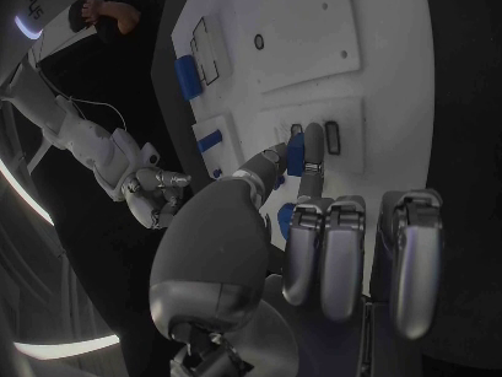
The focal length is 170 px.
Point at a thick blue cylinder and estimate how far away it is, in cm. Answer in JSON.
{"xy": [185, 69], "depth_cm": 20.3}
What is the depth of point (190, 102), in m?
0.285
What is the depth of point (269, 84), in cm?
13.9
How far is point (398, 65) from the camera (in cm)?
7.5
